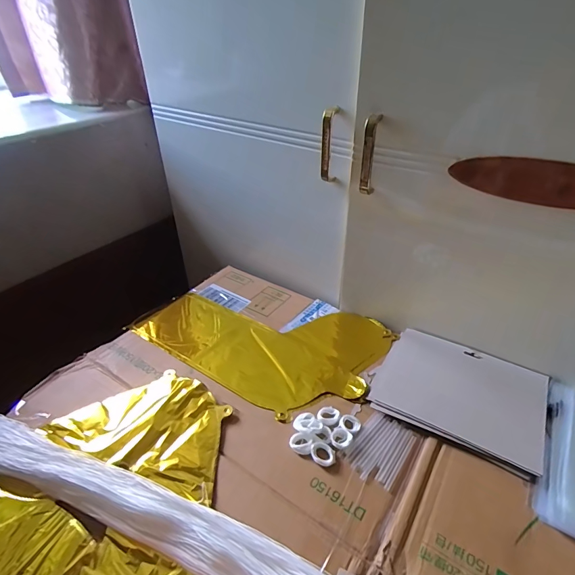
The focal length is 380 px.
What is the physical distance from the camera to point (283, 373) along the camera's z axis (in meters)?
0.543

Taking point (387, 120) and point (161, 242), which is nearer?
point (387, 120)

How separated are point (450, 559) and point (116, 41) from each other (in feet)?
3.995

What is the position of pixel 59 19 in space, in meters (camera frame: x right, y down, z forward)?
(-0.537, -0.633, 0.892)

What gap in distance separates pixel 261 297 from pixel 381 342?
9.21 inches

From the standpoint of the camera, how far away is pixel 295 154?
1405mm

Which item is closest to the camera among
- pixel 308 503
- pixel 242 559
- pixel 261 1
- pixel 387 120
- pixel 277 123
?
pixel 242 559

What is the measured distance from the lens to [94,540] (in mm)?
378

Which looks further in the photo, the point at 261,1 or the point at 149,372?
the point at 261,1

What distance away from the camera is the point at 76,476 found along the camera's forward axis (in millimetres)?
396

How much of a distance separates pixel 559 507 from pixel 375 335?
0.306 meters

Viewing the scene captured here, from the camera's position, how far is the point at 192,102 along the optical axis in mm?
1387

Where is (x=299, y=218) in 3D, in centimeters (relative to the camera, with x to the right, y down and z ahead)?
(4.8, -27.6, 152.1)

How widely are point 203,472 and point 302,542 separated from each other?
0.128 metres

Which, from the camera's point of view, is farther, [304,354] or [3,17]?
[3,17]

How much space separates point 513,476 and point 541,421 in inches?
3.55

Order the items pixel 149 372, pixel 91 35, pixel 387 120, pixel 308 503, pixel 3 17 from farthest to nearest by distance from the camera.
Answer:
pixel 3 17, pixel 91 35, pixel 387 120, pixel 149 372, pixel 308 503

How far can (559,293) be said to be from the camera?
60.1 centimetres

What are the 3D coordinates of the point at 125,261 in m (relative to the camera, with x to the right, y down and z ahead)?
(-0.421, -0.068, 0.981)

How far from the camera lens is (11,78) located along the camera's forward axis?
1100mm

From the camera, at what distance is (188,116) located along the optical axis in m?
0.942

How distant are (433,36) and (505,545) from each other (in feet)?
2.288

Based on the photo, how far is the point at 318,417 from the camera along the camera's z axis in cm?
48.2
